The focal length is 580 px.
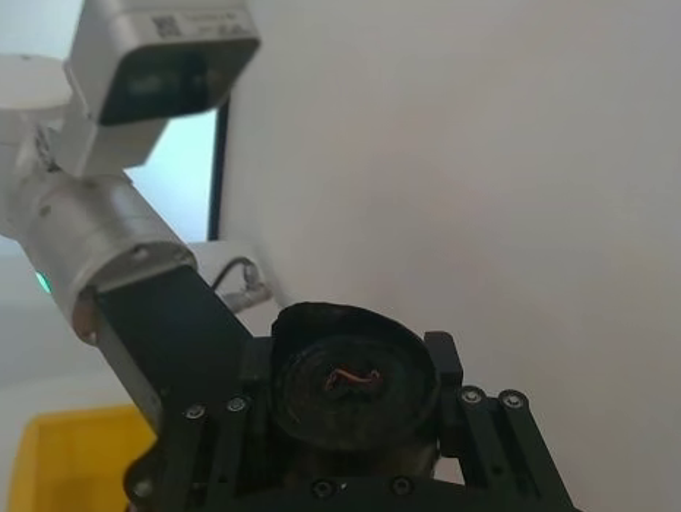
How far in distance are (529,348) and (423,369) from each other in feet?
0.61

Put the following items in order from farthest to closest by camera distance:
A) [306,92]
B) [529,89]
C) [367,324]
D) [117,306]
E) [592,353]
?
[306,92]
[529,89]
[592,353]
[117,306]
[367,324]

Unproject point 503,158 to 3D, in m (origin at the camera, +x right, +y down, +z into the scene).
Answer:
(0.093, -0.056, 0.329)

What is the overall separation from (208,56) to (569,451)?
26.1cm

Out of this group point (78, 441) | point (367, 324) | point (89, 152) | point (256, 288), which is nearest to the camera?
point (367, 324)

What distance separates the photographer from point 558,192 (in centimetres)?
29.2

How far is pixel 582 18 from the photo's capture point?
0.893ft

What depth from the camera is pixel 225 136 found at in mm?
869

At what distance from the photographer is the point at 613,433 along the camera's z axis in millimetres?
273

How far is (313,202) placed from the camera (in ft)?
1.92

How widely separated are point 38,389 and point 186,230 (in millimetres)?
506

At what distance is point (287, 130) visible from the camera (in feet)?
2.08

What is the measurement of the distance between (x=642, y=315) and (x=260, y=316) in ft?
1.49

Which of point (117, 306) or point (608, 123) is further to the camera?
point (608, 123)

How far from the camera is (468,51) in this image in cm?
34.9

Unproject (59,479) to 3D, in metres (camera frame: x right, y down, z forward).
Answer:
(-0.217, 0.172, 0.438)

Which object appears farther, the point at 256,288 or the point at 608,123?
the point at 256,288

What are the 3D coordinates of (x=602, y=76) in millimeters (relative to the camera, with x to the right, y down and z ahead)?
(121, -83, 264)

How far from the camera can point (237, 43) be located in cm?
15.2

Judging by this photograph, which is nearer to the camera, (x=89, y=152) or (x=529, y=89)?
(x=89, y=152)

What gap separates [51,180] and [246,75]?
55.3 centimetres

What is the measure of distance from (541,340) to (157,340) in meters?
0.20

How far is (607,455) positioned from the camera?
10.86 inches
